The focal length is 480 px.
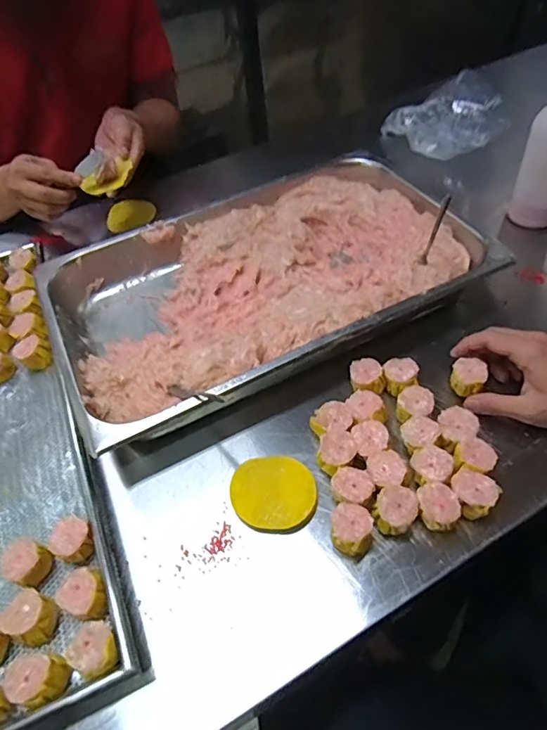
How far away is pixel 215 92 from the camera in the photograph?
1.47m

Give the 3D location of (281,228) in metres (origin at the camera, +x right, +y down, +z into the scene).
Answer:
(0.012, -0.196, 0.694)

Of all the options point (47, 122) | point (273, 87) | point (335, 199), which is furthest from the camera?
point (273, 87)

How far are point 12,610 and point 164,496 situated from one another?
0.511ft

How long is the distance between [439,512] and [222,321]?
1.097 ft

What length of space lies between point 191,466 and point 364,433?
0.18 m

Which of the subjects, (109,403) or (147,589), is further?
(109,403)

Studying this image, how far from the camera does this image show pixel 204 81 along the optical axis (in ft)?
4.72

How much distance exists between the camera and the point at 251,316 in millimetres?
597

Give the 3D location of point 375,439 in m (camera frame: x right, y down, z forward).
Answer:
(0.100, 0.073, 0.474)

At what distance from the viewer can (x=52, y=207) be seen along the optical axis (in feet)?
2.23

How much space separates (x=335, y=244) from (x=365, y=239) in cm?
4.3

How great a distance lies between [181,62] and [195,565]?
1.45 meters

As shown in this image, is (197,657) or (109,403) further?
(109,403)

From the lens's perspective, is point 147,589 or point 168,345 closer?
point 147,589

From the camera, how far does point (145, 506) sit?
1.599ft

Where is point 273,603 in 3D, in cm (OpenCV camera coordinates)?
(0.0, 20.7, 42.0)

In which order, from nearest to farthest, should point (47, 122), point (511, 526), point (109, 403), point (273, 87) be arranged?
point (511, 526)
point (109, 403)
point (47, 122)
point (273, 87)

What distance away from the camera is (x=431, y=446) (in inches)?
18.13

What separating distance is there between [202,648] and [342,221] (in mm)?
566

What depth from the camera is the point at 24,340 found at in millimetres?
603

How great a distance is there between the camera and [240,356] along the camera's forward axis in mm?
531

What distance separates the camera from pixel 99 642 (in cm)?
37.6
